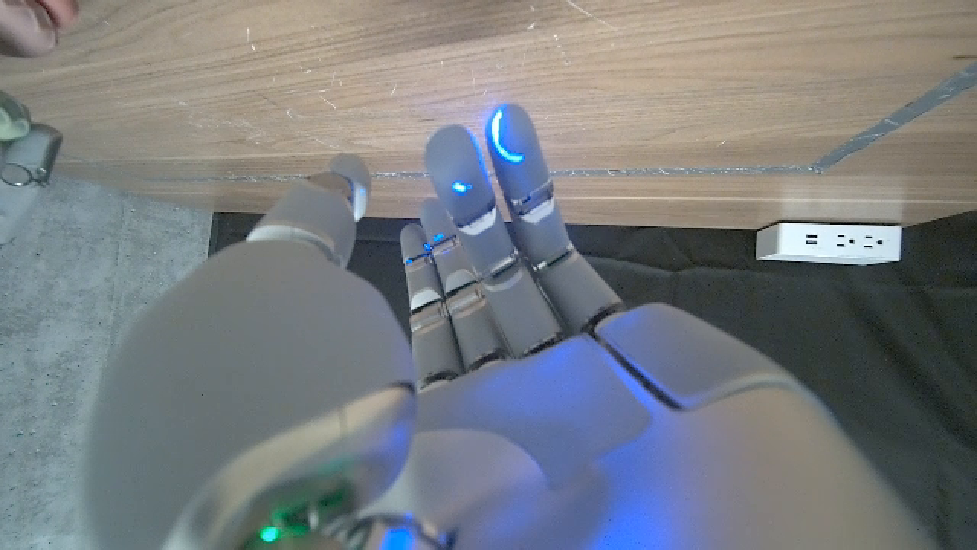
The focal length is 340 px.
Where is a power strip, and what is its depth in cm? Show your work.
Location: (819, 243)
Edge pixels: (828, 262), (829, 224)
Apparent span = sqrt((829 - 828)**2 + (262 - 224)**2) = 38 px
Actual span ~ 5.1 cm
Depth = focal length * actual span / apparent span = 340 * 5.1 / 38 = 45.6 cm
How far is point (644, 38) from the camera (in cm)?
19.5
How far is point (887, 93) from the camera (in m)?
0.219
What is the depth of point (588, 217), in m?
0.593
